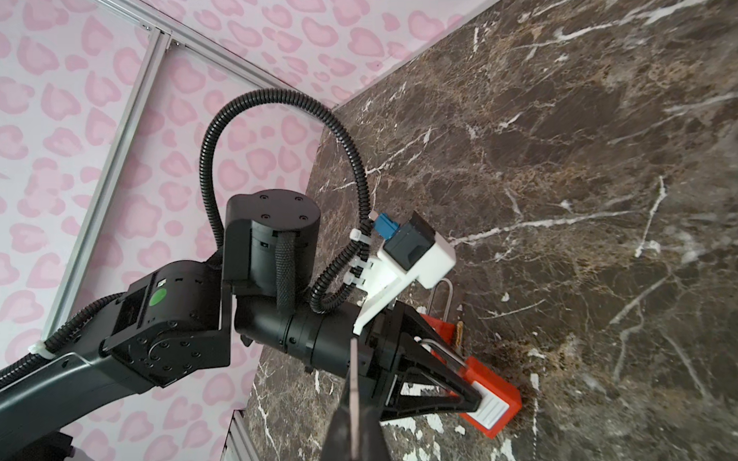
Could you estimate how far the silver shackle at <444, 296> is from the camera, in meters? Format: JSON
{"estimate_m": 0.383}
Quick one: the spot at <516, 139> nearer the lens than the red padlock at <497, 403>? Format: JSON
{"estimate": false}
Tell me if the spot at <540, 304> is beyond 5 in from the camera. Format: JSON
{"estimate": true}
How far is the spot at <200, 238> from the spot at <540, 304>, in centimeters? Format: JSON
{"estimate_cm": 72.4}
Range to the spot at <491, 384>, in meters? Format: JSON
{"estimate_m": 0.271}
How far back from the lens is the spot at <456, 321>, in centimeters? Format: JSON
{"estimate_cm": 36.0}
